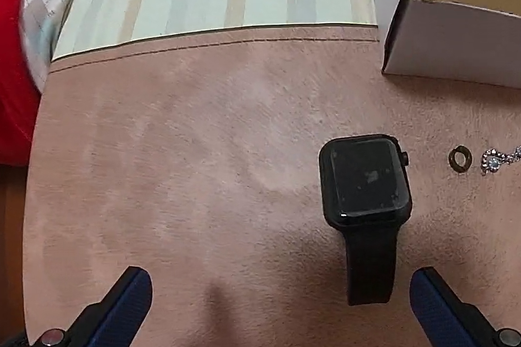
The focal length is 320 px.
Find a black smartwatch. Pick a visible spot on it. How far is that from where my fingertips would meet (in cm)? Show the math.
Where the fingertips would meet: at (278, 259), depth ≈ 13.1 cm
Black smartwatch: at (362, 195), depth ≈ 11.6 cm
Ahead = object depth - fingertip depth = 11.6 - 13.1 = -1.5 cm
Right of the fingertips ≈ 3.1 cm
Down from the fingertips ≈ -2.7 cm
Straight-line distance = √(ahead² + right² + down²) = √((-1.5)² + 3.1² + (-2.7)²) = 4.4 cm
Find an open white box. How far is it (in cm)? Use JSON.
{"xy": [503, 2], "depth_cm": 16.3}
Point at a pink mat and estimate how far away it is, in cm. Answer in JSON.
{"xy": [193, 187], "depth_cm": 17.5}
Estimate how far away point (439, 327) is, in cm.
8.7
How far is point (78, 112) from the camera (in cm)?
19.5
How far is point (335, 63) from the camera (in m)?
0.174
